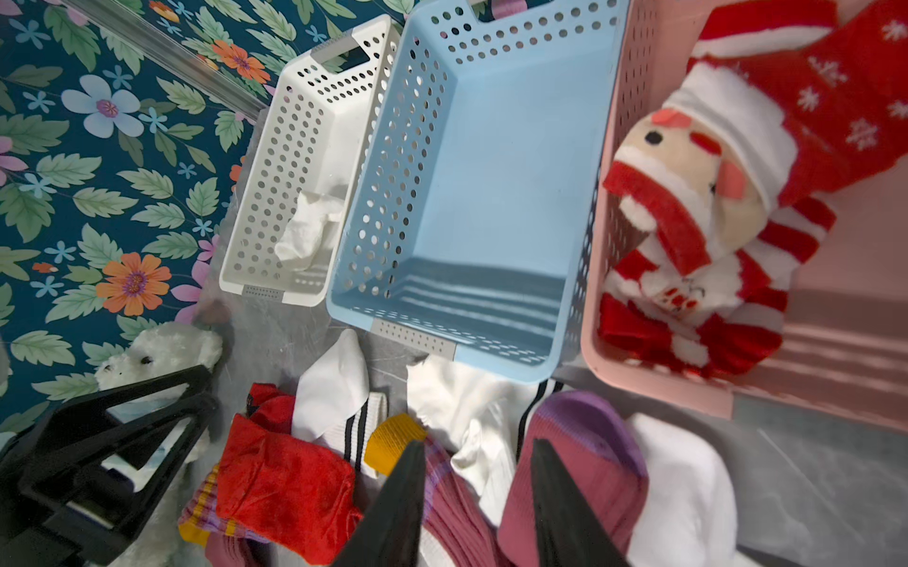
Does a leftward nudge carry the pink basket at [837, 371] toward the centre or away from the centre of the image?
toward the centre

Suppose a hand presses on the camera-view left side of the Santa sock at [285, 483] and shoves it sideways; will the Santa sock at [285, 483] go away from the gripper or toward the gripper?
toward the gripper

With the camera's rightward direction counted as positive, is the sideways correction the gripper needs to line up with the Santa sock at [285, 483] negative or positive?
negative

